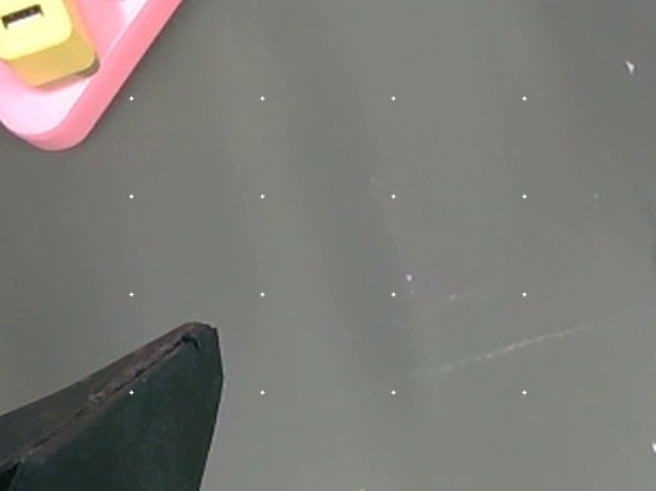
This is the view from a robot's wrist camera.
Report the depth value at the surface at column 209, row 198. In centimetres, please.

~36 cm

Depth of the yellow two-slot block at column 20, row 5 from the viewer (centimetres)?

~28 cm

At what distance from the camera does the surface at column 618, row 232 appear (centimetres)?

~39 cm

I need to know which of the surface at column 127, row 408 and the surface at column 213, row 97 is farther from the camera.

The surface at column 213, row 97

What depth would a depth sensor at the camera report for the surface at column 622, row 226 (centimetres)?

~39 cm

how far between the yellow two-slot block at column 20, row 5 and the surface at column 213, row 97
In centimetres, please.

~10 cm

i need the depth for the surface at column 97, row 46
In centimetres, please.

~32 cm

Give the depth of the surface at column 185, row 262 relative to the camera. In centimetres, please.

~35 cm

